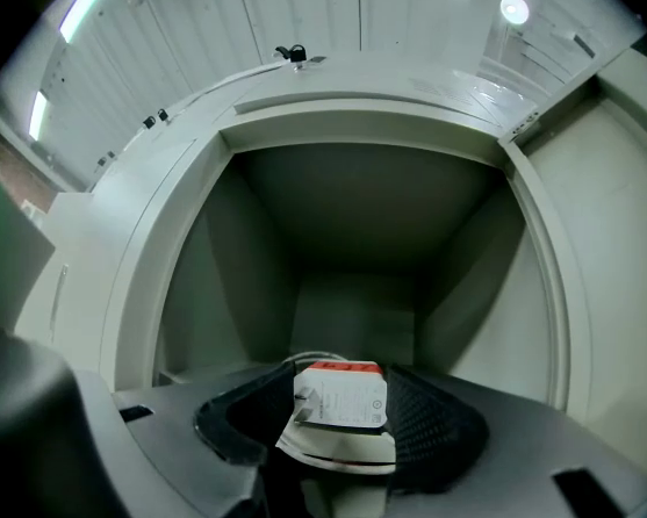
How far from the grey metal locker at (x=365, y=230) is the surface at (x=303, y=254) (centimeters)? 18.5 cm.
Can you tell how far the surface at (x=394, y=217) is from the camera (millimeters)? 234 mm.
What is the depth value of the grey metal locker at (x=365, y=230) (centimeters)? 28.1 cm.
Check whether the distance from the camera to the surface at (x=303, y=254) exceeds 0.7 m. No.
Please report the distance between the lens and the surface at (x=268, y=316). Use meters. 0.318 m.
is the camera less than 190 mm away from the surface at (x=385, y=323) No.
